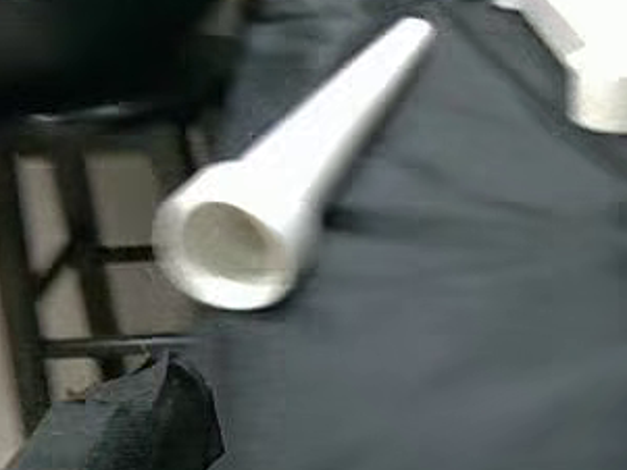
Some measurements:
From the viewpoint of this photo, the spot at pixel <521, 9> is 69 cm away.
The distance from the camera to the spot at pixel <273, 348> is 32 cm.
From where the picture was taken, the spot at pixel <444, 32> is about 66 cm away.
